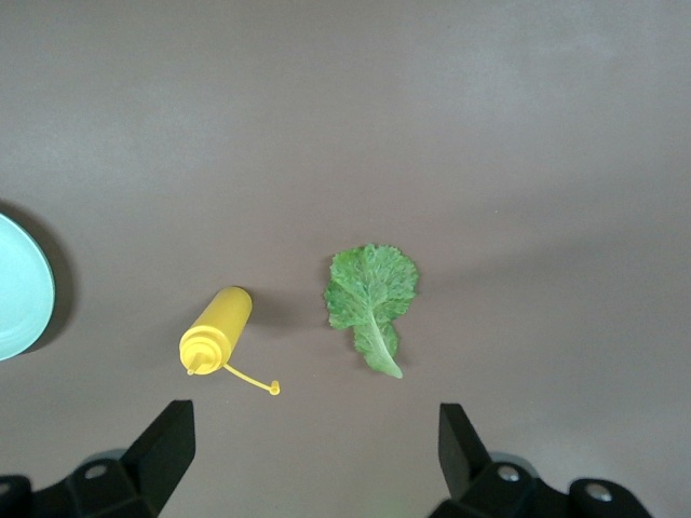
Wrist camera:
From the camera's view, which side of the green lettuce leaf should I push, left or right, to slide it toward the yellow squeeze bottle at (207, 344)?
right
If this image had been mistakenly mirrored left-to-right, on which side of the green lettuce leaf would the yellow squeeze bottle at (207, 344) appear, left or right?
right
